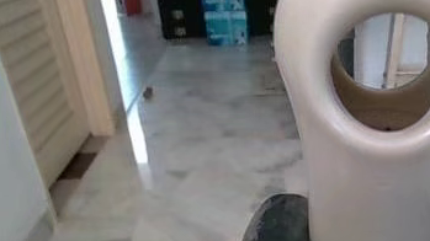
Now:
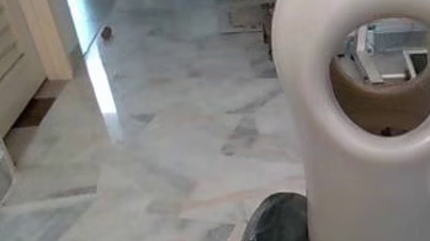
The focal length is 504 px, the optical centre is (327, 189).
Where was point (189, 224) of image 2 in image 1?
out of view
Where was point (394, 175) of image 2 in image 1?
moved
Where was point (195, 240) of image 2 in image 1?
out of view
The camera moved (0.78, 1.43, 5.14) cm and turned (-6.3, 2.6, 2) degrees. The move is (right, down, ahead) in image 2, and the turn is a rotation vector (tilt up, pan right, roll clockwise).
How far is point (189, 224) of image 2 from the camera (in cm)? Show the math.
In image 1: out of view, so can't triangulate
Depth ≈ 126.7 cm
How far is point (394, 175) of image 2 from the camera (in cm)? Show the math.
In image 1: it moved, so can't triangulate
Depth ≈ 6.2 cm
